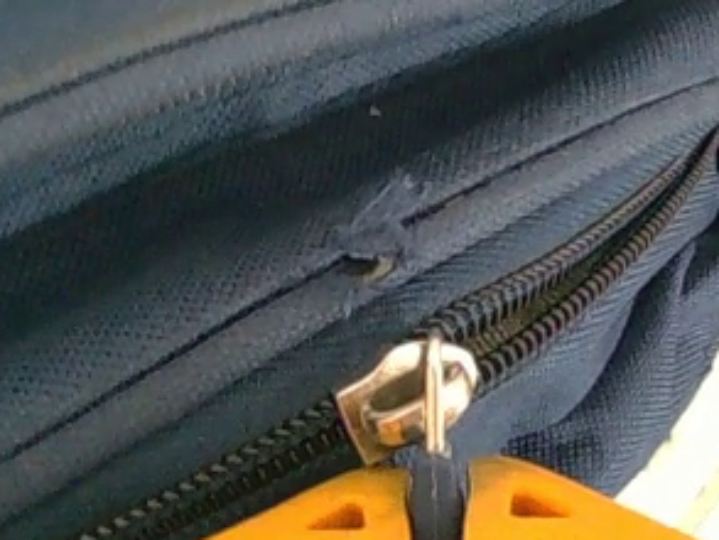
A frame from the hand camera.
How far is point (155, 519) from me, looking through this camera in millimetres?
128 mm
i need the depth for point (60, 222)
I need it in millimetres.
125 mm
Let me know the depth of point (1, 217). I need it in millimetres.
118 mm
Depth comparison between point (641, 501) and point (273, 224): which is farther?
Point (641, 501)
What's the distance to point (300, 175) from the camera position in millimetres?
132 mm
What depth would a depth sensor at the camera report for point (249, 182) in millimetres?
132 mm
Next, the distance between point (300, 175) and point (1, 217). I need it in millimetres.
38 mm
how far away is point (155, 519) from point (273, 224)
I need it in millimetres.
40 mm
